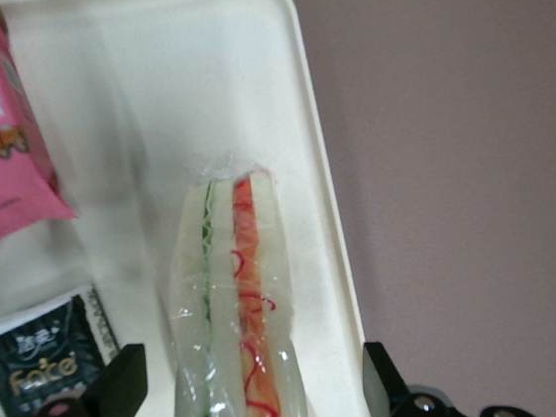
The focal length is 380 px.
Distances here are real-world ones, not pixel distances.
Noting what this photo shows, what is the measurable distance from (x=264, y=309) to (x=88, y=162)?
135 millimetres

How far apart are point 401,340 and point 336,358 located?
0.044m

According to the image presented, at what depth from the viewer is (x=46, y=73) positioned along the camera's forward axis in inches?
8.26

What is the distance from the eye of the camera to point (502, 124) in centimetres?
24.4

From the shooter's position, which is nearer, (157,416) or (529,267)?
(157,416)

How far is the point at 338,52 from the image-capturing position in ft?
0.759

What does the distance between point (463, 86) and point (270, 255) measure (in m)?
0.173

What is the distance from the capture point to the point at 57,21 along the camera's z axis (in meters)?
0.210

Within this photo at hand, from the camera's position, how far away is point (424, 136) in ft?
0.783

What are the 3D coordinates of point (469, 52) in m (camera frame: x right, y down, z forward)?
(0.121, -0.099, 0.241)

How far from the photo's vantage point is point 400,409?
93 millimetres

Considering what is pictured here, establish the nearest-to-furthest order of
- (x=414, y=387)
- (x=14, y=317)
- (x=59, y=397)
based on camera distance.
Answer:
(x=59, y=397) → (x=14, y=317) → (x=414, y=387)

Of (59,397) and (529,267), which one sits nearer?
(59,397)

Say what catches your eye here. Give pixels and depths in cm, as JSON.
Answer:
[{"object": "sandwich", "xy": [238, 315], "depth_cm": 14.9}, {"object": "small black box", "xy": [35, 364], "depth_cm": 18.6}, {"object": "pink snack pack", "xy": [0, 137], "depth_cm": 17.7}, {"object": "cream tray", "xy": [159, 76], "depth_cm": 21.7}]

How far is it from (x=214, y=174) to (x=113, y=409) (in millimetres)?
137

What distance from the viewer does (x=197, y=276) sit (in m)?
0.158

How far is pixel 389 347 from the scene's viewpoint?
23.9 centimetres

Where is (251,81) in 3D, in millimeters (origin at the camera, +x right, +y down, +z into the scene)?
(-16, -74, 223)
